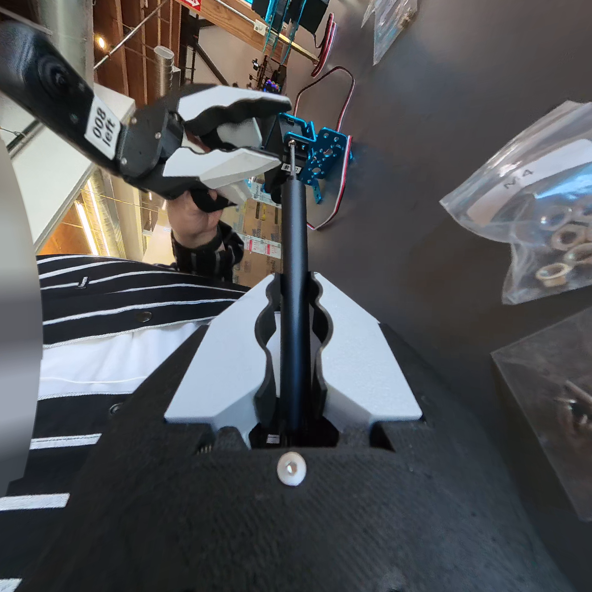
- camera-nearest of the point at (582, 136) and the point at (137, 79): point at (582, 136)
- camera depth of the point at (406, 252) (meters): 0.125
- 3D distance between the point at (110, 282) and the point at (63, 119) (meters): 0.147
